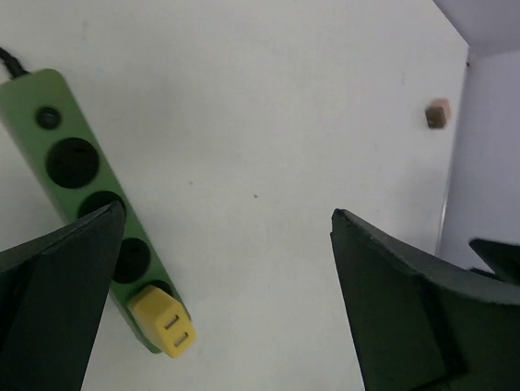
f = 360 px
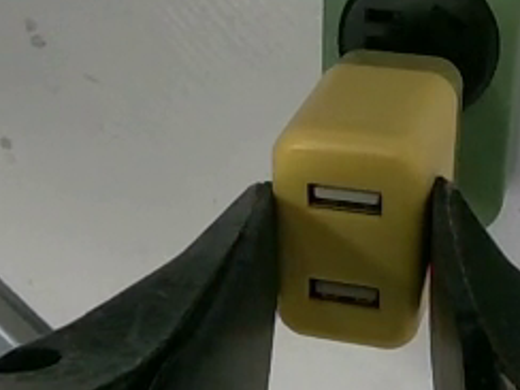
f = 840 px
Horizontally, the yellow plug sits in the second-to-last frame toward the left.
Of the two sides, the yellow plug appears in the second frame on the right.
